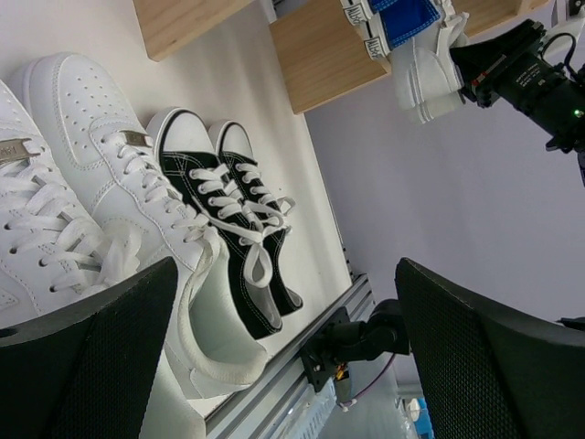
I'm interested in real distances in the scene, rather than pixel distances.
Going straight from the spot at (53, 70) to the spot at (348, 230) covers seventy-three centimetres.
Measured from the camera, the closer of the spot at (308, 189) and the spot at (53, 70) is the spot at (53, 70).
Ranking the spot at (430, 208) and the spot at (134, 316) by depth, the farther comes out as the spot at (430, 208).
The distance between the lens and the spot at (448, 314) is ten centimetres.
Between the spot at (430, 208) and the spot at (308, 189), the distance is thirty centimetres.
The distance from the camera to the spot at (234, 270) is thirty-five centimetres.
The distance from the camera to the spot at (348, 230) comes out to eighty-nine centimetres.
